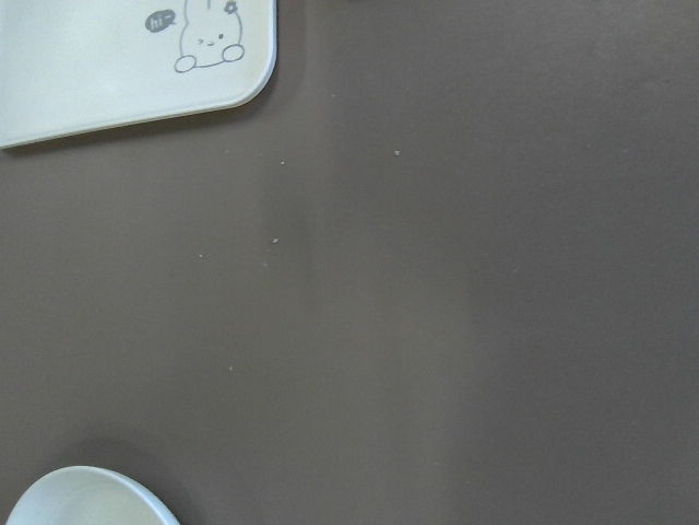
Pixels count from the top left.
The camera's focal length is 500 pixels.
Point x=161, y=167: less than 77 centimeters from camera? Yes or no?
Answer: Yes
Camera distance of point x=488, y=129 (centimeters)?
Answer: About 28.9 centimeters
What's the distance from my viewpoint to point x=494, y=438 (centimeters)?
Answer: About 28.2 centimeters
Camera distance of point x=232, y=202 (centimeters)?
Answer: About 35.2 centimeters
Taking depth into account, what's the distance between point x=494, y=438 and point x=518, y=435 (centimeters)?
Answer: About 1.3 centimeters
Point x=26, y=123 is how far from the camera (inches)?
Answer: About 16.7 inches
